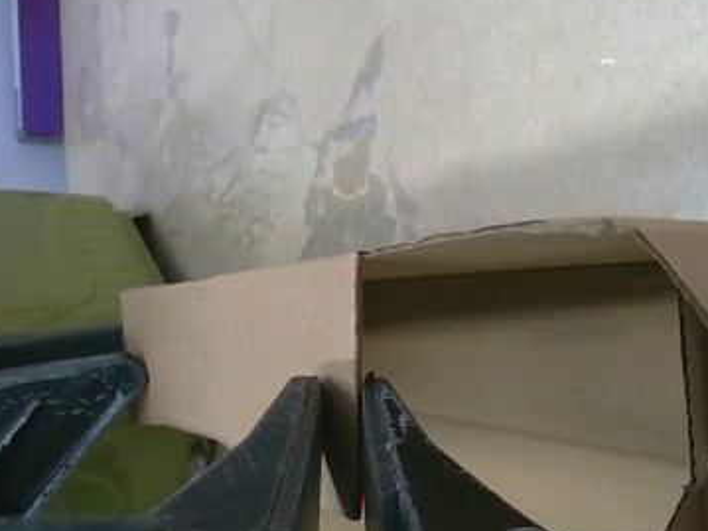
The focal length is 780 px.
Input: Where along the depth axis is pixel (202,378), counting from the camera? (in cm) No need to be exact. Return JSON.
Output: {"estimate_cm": 21}
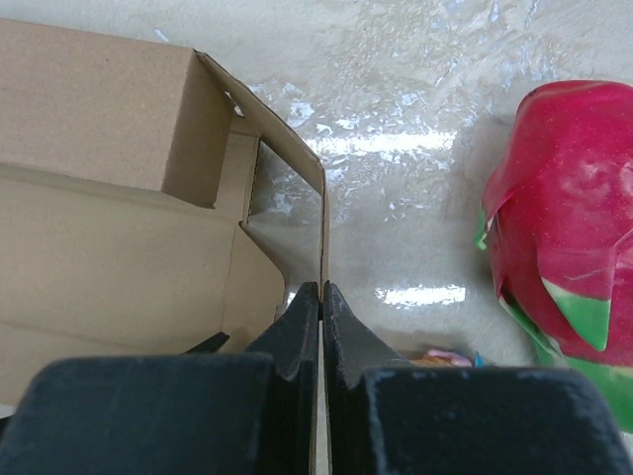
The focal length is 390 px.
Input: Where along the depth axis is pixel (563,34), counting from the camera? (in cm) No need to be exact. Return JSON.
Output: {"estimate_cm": 21}
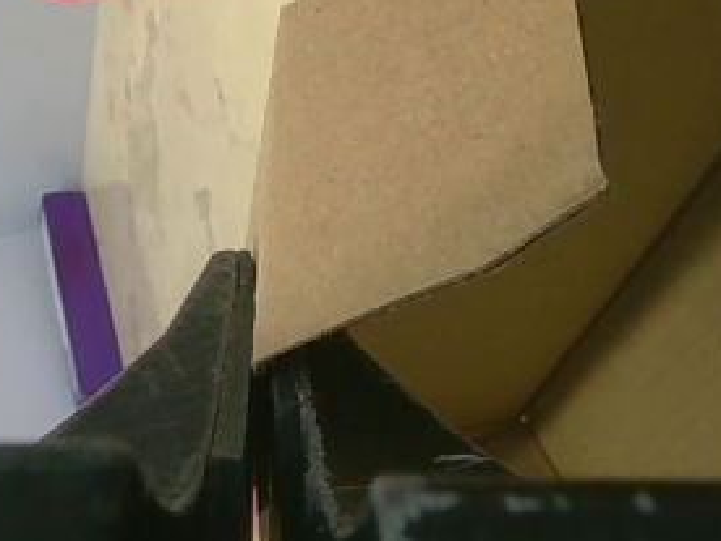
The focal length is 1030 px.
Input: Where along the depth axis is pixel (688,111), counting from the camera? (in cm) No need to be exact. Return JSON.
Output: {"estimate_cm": 18}
